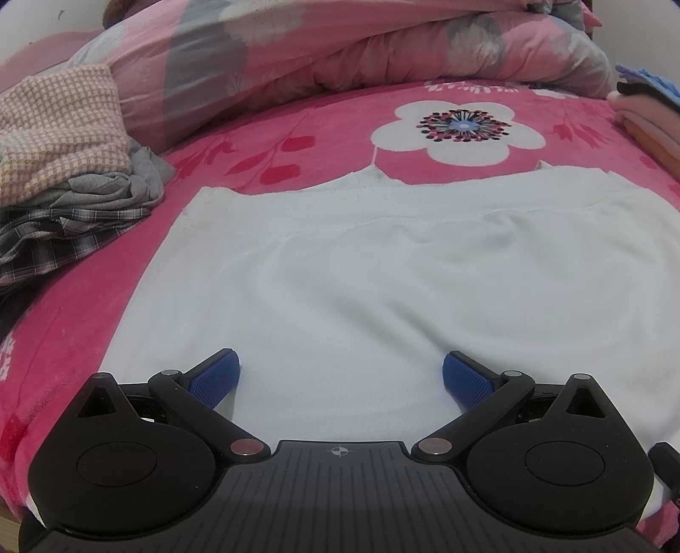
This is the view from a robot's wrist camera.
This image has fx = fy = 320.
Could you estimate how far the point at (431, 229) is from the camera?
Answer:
Approx. 207 mm
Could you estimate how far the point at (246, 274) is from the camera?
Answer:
Approx. 201 mm
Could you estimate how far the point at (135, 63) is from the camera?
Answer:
Approx. 347 mm
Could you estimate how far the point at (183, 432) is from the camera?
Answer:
Approx. 61 mm
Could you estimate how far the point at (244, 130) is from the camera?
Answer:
Approx. 466 mm
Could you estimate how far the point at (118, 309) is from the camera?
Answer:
Approx. 208 mm
